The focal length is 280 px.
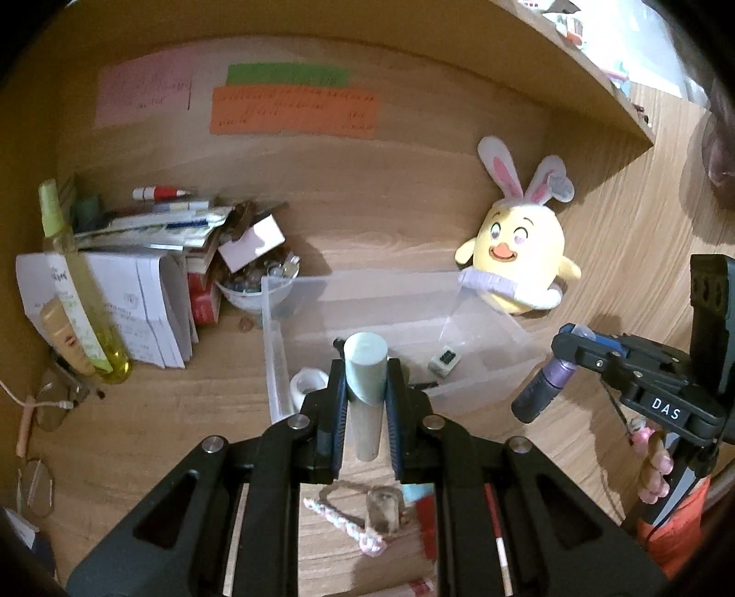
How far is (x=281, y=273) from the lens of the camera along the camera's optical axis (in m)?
0.32

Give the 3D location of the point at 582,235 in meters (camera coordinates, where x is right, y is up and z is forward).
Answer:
(0.349, 0.099, 0.353)

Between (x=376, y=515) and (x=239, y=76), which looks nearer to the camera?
(x=376, y=515)

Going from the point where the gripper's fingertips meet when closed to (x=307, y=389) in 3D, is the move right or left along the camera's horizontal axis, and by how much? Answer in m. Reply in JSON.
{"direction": "left", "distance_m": 0.054}

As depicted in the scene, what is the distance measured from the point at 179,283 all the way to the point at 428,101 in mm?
380

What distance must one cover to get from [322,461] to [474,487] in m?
0.04

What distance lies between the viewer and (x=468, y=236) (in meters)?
0.48

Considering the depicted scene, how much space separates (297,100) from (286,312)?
25.7 centimetres

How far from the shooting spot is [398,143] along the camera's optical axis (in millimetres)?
345

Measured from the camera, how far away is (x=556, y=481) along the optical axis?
46 millimetres

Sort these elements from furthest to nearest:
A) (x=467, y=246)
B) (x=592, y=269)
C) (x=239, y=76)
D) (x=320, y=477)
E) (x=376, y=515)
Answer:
1. (x=467, y=246)
2. (x=592, y=269)
3. (x=239, y=76)
4. (x=376, y=515)
5. (x=320, y=477)

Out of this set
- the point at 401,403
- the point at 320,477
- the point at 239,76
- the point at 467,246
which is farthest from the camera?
the point at 467,246

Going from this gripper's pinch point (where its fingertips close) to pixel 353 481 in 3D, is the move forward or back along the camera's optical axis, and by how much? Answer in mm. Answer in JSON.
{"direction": "forward", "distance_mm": 67}

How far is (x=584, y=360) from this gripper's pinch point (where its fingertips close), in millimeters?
143

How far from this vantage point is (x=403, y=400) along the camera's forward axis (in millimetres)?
89

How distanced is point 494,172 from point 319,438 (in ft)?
1.47

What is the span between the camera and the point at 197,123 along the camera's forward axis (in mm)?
247

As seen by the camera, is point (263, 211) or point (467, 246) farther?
point (467, 246)

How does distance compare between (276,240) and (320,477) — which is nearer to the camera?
(320,477)

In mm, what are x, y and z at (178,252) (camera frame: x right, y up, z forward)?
(-163, 38, 202)

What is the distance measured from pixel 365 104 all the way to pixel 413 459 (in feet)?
1.22

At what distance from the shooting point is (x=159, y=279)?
18.7cm

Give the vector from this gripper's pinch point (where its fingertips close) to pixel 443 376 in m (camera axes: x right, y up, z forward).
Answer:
(0.086, -0.055, 0.169)

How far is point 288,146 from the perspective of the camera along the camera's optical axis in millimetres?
307

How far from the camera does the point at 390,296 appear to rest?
34.0 cm

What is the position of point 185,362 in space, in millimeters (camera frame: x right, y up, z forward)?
(-201, -73, 260)

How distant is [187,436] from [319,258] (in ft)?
0.99
